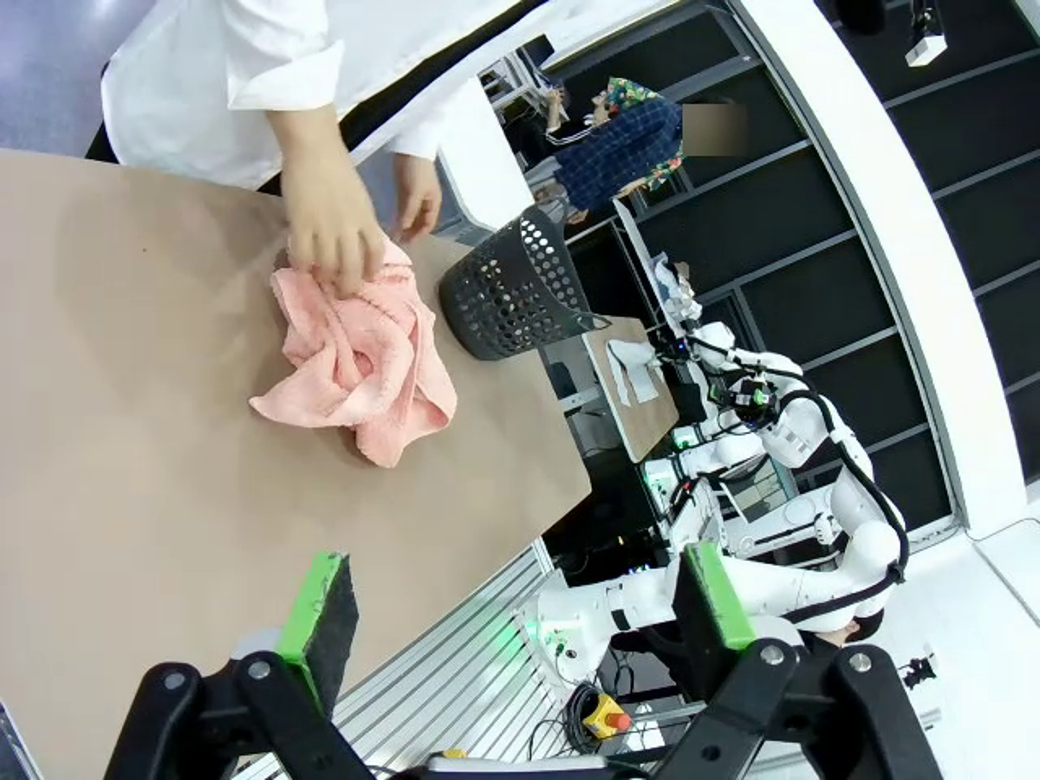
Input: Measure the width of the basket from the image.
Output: 7.8in
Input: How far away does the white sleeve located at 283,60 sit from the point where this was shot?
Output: 18.2in
